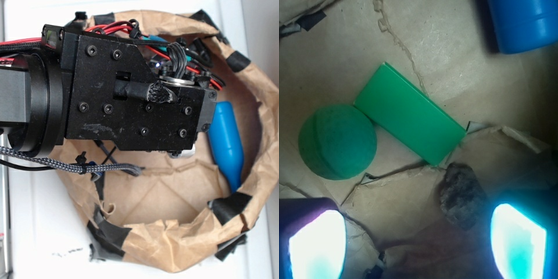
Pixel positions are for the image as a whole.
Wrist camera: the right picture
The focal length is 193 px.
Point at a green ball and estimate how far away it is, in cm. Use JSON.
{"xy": [337, 142], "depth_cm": 8.5}
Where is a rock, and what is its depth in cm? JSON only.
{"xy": [463, 195], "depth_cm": 12.1}
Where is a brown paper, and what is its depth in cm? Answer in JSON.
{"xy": [423, 40], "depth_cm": 10.7}
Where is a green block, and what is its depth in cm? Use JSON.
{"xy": [409, 113], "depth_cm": 10.7}
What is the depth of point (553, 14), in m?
0.080
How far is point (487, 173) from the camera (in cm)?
14.1
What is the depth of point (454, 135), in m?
0.113
